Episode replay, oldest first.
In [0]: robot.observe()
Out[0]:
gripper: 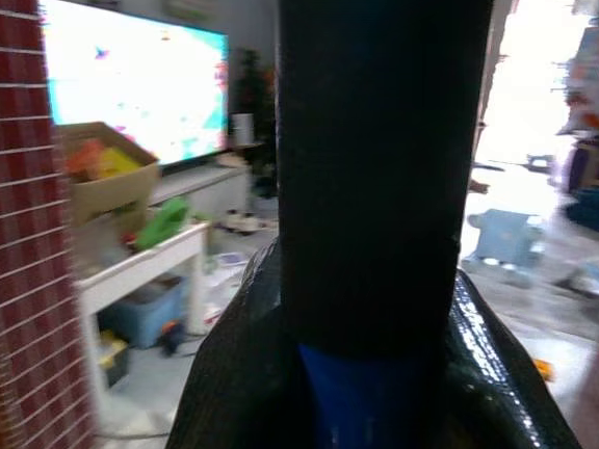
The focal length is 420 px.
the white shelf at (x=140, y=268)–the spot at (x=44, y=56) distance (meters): 0.53
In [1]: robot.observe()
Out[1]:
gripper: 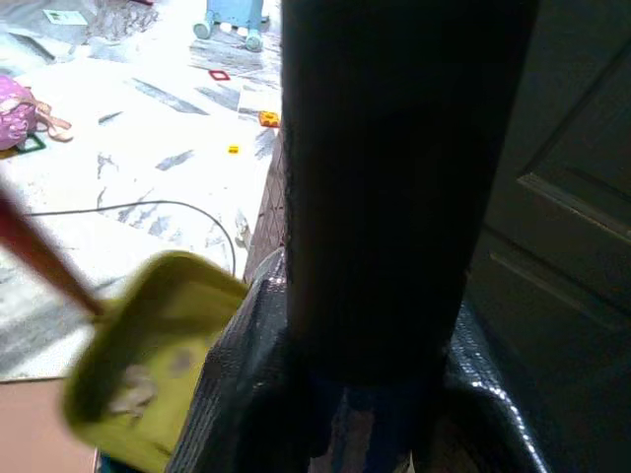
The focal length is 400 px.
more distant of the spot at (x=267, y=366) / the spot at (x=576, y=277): spot at (x=576, y=277)
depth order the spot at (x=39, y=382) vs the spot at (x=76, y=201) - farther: spot at (x=76, y=201)
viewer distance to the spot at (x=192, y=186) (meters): 1.19
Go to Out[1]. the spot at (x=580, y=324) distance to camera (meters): 0.52
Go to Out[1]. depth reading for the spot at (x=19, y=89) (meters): 1.10
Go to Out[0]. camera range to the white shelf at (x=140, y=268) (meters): 1.05
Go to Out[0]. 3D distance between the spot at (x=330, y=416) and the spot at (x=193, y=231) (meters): 1.19
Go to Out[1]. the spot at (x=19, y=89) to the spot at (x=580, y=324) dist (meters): 1.40
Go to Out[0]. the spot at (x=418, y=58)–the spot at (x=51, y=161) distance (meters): 0.81
